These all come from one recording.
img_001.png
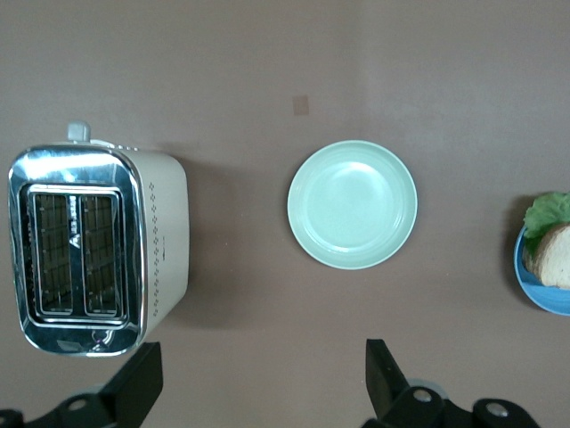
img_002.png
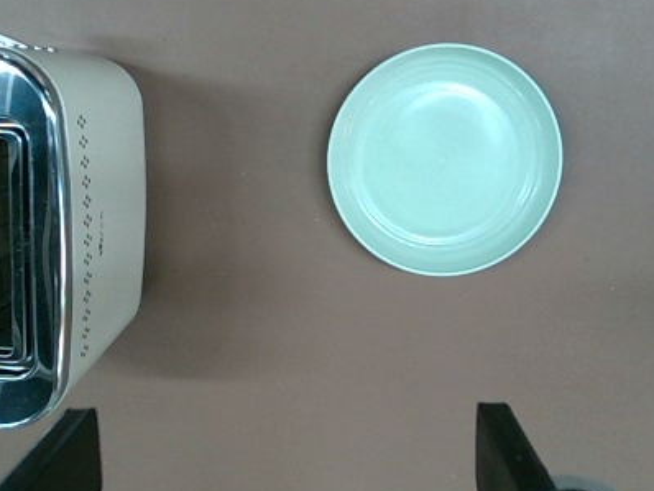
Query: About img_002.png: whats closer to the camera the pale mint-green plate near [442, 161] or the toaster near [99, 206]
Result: Looking at the pale mint-green plate near [442, 161] and the toaster near [99, 206], what sits nearer the lens is the toaster.
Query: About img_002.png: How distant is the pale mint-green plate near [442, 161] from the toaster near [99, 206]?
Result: The straight-line distance between the toaster near [99, 206] and the pale mint-green plate near [442, 161] is 28.3 cm.
